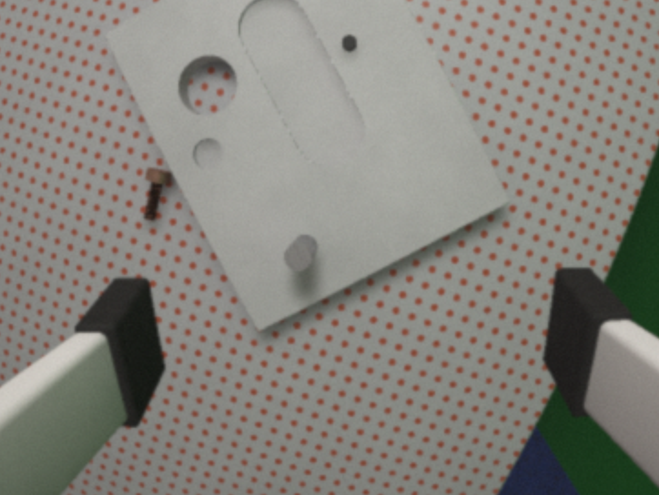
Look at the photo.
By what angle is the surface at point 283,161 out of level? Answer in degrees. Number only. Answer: 0
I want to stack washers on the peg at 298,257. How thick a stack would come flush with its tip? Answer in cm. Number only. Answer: 3.5
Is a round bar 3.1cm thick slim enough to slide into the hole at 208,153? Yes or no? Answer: No
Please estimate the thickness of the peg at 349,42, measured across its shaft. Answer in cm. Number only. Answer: 0.8
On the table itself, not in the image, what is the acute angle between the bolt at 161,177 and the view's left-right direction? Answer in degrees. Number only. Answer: 76
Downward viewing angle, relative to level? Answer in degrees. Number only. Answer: 81
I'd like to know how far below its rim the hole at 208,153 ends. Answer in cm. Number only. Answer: 0.5
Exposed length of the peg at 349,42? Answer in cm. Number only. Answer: 0.6
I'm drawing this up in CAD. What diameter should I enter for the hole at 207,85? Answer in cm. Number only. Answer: 3.4
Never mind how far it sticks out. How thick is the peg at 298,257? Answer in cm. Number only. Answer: 1.4
